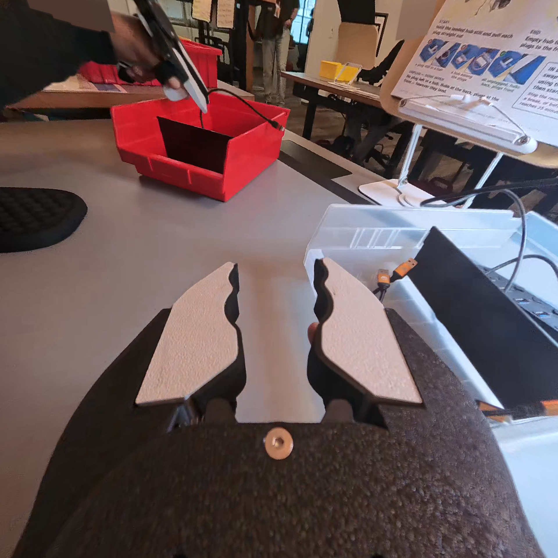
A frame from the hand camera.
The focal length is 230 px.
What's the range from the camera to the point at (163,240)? Approx. 32.4 centimeters
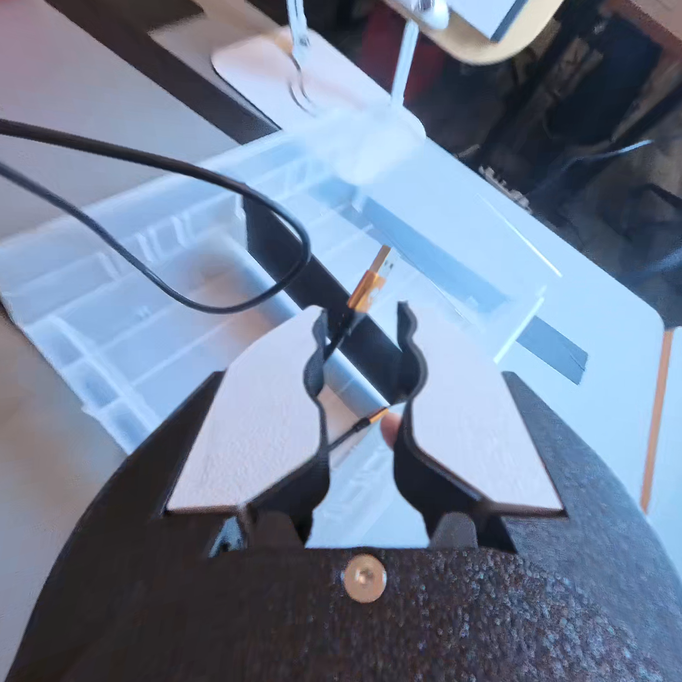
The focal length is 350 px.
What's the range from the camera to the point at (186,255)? Approx. 26.1 centimeters
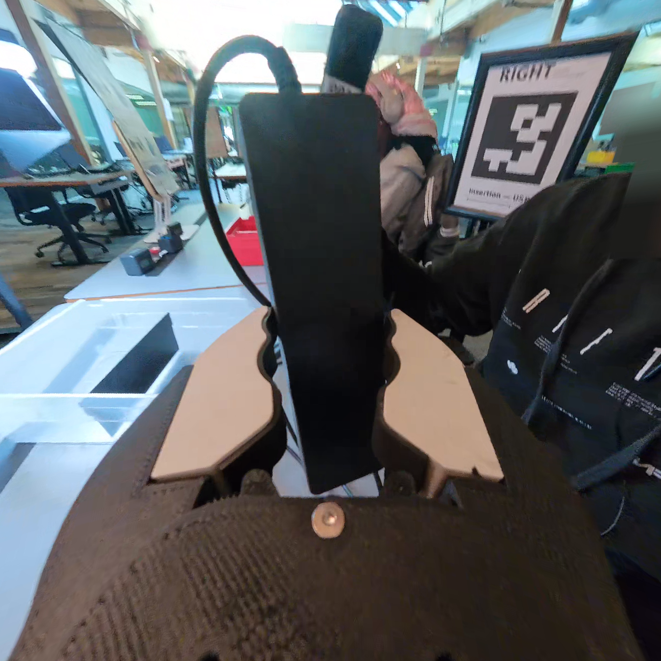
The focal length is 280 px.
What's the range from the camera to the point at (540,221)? Approx. 34.8 centimeters
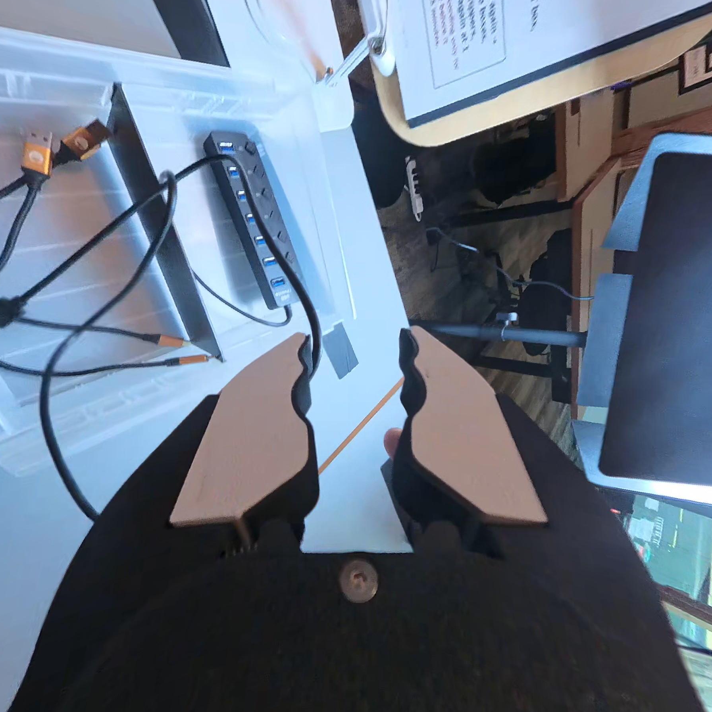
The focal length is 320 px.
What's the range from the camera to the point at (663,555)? Approx. 409.2 centimeters
